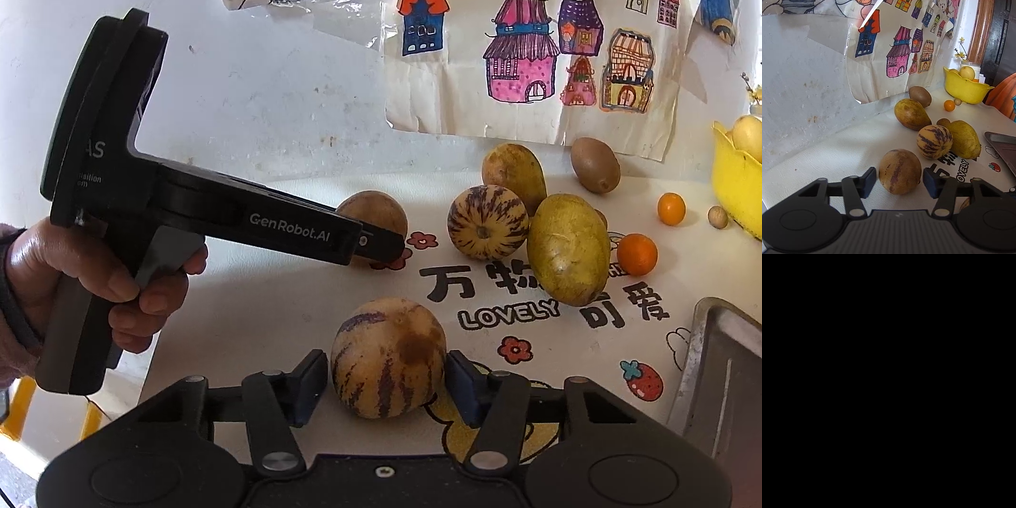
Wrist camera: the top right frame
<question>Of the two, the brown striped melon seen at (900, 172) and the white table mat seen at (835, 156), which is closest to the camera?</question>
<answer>That's the brown striped melon.</answer>
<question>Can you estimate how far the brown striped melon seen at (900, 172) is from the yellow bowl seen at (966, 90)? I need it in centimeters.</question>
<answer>About 45.0 cm, straight-line.</answer>
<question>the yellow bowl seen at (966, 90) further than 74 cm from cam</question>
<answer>No</answer>
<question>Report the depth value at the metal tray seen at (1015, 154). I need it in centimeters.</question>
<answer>25.6 cm from the camera.</answer>
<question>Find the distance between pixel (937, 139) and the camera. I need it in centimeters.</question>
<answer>Close to 18.5 cm.</answer>
